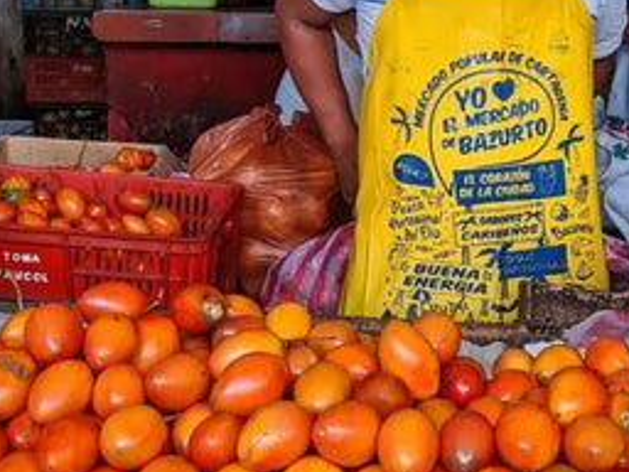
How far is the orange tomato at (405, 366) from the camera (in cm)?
169.0
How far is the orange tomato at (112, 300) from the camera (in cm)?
187.7
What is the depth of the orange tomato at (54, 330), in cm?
170.1
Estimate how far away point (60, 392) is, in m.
1.603
